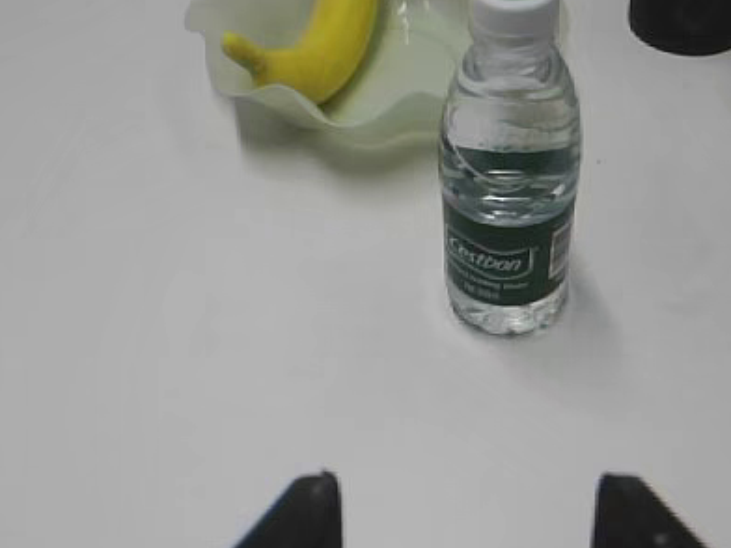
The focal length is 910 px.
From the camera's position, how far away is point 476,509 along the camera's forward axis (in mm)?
373

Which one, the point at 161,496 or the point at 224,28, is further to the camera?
the point at 224,28

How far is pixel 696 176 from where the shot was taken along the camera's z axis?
1.578 ft

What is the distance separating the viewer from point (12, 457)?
414 mm

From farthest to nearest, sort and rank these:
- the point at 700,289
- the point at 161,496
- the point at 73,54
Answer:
the point at 73,54, the point at 700,289, the point at 161,496

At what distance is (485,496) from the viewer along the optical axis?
0.376m

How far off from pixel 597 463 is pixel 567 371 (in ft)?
0.155

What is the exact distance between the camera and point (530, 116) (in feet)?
1.105

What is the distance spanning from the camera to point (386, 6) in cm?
58.9

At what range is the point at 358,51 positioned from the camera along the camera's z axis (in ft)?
1.794

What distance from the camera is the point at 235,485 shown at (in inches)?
15.45

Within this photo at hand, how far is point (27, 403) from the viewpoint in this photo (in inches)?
17.01

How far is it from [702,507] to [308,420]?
0.561 feet

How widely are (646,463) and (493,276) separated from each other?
10.2cm

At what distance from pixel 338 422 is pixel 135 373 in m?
0.101

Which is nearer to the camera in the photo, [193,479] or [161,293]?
[193,479]

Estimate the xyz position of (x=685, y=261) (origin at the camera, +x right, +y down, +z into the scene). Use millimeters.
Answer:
(158, -6, 444)

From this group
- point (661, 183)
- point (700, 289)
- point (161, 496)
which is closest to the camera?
point (161, 496)

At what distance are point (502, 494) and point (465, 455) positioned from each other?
2.4 centimetres

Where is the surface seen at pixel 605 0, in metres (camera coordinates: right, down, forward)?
(0.156, -0.178, 0.591)

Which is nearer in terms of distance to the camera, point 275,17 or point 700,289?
point 700,289

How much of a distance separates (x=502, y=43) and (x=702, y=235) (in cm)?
19.2

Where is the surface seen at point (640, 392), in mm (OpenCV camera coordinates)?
(122, 53, 399)
